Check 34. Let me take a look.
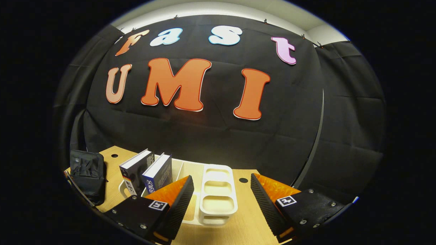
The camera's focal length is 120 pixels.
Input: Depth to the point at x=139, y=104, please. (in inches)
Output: approximately 20.7 in
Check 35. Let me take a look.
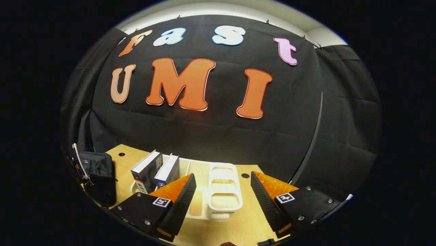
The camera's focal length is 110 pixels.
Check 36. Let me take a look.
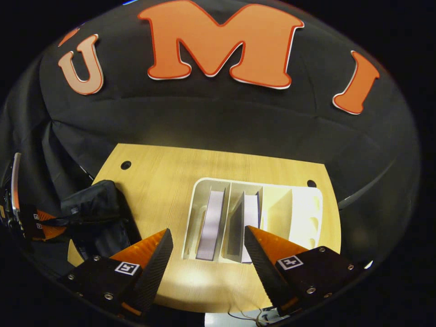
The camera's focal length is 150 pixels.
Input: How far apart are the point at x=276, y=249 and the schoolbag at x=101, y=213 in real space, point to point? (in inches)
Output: approximately 20.2 in
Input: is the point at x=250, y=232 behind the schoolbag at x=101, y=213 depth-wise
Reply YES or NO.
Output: NO
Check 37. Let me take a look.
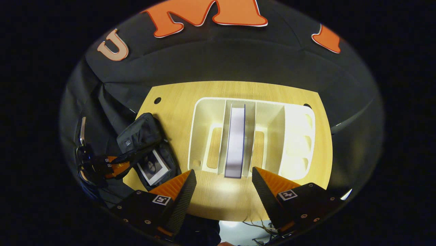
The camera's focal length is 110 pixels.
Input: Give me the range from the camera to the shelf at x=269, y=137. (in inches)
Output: approximately 14.7 in
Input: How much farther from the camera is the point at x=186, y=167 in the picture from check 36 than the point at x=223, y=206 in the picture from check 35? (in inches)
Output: 14.6 in
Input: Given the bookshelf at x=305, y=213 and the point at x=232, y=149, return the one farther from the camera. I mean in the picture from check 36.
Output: the point at x=232, y=149
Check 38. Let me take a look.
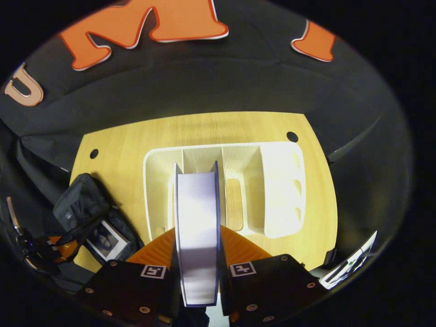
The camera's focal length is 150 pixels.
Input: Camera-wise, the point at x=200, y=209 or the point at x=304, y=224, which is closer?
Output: the point at x=200, y=209
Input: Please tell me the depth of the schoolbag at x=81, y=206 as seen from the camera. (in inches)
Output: approximately 11.9 in
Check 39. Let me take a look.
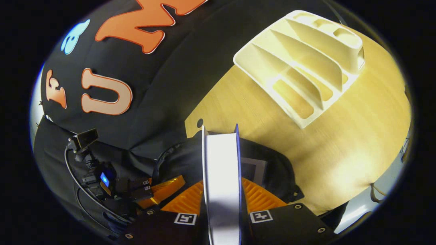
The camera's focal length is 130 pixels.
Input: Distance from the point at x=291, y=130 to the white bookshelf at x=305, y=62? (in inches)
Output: approximately 10.2 in
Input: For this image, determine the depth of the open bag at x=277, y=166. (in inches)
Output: approximately 11.5 in
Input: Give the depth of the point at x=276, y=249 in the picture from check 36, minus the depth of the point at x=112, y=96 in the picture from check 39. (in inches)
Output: -13.8 in
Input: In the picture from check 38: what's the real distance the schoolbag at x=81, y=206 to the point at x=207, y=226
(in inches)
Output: approximately 19.5 in
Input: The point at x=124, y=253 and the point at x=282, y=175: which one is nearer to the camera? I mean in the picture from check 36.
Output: the point at x=124, y=253
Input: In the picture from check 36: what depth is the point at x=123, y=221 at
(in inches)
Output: approximately 13.7 in
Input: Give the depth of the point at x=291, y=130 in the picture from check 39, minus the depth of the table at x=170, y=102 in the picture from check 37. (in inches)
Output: -9.1 in
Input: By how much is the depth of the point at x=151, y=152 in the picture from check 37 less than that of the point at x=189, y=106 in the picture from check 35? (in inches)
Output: 4.9 in
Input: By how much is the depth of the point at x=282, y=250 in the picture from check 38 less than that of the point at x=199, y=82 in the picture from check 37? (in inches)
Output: 9.0 in
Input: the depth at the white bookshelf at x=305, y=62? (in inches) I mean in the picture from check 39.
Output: approximately 11.8 in
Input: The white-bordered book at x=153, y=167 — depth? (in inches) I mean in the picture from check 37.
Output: approximately 15.4 in
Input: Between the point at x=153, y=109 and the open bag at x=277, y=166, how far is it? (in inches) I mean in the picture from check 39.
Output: approximately 25.3 in
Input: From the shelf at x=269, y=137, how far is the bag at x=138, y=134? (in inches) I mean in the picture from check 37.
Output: approximately 22.7 in
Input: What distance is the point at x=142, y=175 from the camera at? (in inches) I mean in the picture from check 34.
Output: approximately 7.4 in
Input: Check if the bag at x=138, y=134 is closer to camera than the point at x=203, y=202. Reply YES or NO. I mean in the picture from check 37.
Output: NO
